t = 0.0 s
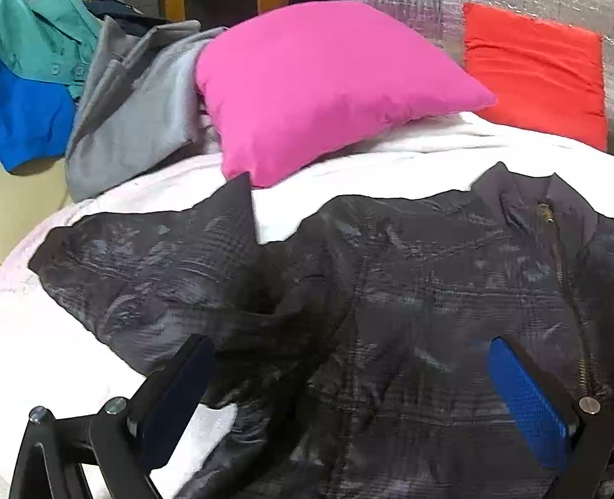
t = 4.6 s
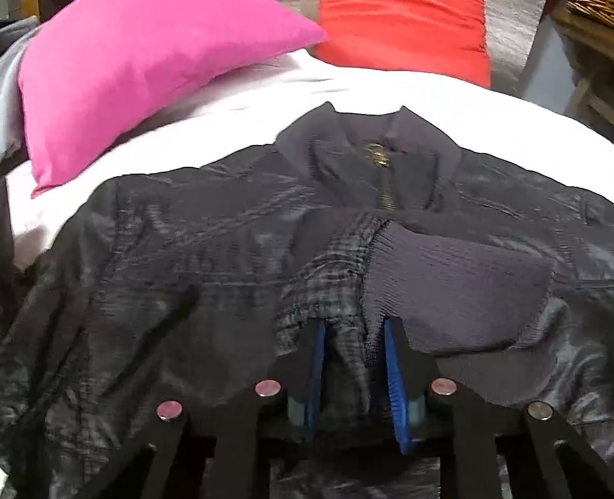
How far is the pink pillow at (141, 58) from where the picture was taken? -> The pink pillow at (141, 58) sits about 25.1 centimeters away.
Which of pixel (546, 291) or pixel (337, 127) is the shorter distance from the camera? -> Pixel (546, 291) sits closer.
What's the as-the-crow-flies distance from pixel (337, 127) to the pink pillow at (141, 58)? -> Around 21.6 centimeters, point to point.
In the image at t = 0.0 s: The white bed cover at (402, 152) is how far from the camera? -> 42.6 centimeters from the camera.
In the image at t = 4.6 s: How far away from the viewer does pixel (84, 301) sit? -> It's about 15.5 centimeters away.
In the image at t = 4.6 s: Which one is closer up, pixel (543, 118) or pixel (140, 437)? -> Pixel (140, 437) is nearer.
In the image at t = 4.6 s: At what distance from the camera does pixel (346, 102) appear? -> 35.0 centimeters.
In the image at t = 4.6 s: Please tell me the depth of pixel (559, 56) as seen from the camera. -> Its depth is about 61.6 centimeters.
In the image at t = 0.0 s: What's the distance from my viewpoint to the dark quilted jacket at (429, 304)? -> Estimated at 22.5 centimeters.
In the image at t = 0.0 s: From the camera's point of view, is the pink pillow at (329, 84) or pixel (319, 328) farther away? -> The pink pillow at (329, 84) is more distant.
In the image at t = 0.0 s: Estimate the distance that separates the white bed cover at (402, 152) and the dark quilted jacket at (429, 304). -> Somewhere around 27.3 centimeters.
